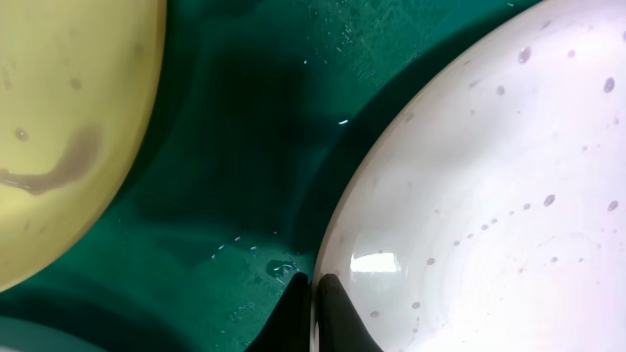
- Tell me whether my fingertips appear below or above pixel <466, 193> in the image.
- below
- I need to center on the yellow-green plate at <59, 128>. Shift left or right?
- left
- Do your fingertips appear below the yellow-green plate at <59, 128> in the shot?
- yes
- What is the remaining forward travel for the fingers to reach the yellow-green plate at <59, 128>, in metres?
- 0.011 metres
